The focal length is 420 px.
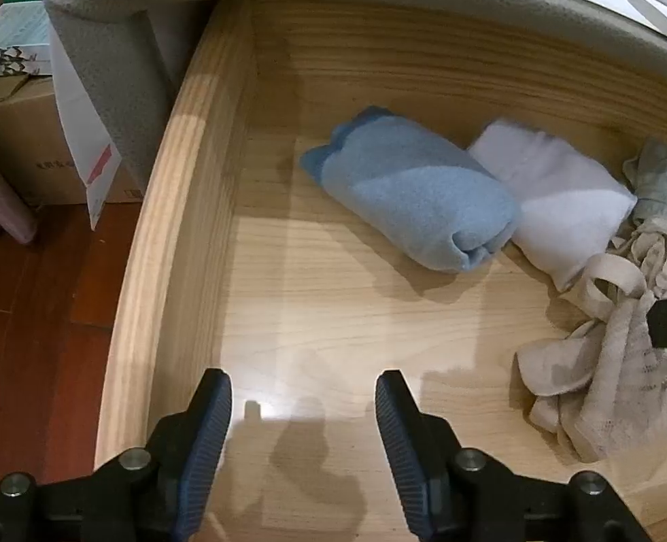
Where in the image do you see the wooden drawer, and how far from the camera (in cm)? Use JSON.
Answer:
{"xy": [179, 233], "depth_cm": 12.5}

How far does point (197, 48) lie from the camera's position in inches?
6.20

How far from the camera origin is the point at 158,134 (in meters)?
0.162

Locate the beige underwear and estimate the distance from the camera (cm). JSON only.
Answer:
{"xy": [614, 377], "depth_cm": 13.5}

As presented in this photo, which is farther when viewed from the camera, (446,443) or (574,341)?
(574,341)

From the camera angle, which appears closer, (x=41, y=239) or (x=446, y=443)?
(x=446, y=443)

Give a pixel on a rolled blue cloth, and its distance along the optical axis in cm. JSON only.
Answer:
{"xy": [411, 185], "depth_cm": 16.4}

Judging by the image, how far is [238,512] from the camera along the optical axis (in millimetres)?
152

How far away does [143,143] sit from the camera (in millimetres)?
161

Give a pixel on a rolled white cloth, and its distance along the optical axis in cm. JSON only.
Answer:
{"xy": [553, 200], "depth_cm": 17.4}

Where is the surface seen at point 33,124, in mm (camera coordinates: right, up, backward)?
(-358, 178, -384)

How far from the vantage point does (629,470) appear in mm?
165

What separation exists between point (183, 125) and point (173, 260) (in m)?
0.053

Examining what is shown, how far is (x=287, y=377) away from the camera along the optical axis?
0.580ft

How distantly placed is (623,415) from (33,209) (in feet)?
2.471

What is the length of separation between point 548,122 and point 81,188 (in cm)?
58.1

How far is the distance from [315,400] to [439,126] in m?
0.171

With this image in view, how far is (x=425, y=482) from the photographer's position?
7.1cm

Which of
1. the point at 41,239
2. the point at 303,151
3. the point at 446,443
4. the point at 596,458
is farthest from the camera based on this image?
the point at 41,239

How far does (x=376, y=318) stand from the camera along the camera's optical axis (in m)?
0.190

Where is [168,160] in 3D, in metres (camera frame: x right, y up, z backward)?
(-0.056, 0.038, -0.131)
